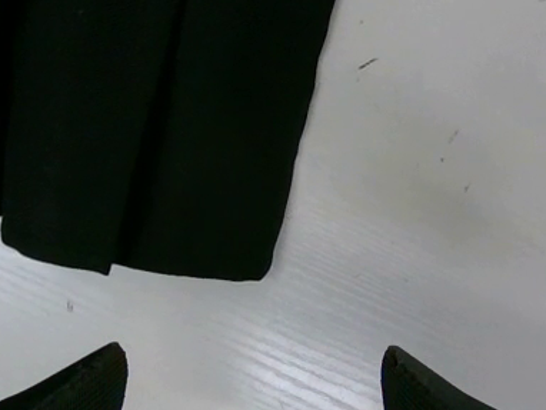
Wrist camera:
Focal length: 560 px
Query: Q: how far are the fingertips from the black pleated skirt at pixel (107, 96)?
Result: 11.4 cm
